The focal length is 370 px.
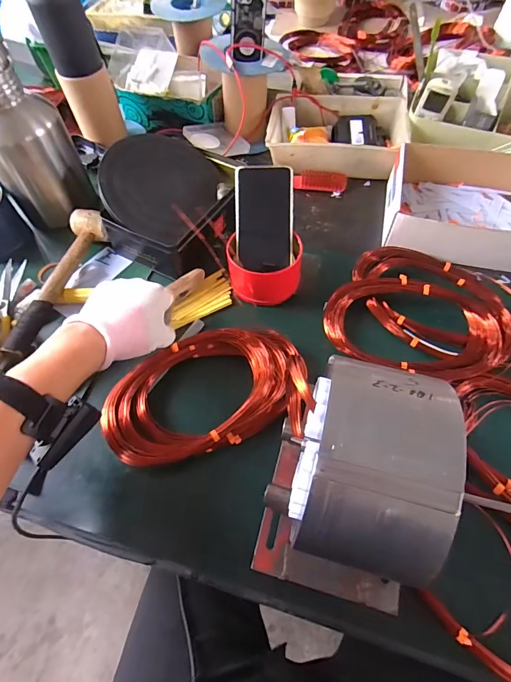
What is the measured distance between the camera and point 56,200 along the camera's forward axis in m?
0.60

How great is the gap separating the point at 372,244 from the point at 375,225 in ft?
0.16

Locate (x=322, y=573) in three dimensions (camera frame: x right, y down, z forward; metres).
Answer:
(0.063, 0.217, 0.341)

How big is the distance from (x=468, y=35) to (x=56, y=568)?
1.78 m

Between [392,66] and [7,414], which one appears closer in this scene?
[7,414]

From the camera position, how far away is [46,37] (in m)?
0.58

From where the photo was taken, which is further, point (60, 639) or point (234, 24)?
point (60, 639)

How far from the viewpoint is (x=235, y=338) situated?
459mm

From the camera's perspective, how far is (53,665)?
3.088 feet

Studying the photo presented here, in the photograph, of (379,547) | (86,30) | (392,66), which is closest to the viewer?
(379,547)

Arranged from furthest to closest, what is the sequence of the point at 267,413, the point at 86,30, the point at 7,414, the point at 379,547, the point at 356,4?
the point at 356,4, the point at 86,30, the point at 267,413, the point at 7,414, the point at 379,547

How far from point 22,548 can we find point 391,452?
1.27m

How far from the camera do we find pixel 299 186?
0.66 meters

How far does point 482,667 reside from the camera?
330 mm

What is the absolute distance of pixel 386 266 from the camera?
0.54 m

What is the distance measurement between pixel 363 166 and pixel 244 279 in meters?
0.34

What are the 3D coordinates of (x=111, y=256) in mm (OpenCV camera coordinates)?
(-235, -138, 596)

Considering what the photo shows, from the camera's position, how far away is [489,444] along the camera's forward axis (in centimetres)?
49.9

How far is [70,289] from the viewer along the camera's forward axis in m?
0.54

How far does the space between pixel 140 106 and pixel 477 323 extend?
0.75 metres

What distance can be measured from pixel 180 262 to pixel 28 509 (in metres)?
0.35

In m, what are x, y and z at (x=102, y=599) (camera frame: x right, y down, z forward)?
(-0.427, 0.719, 1.020)
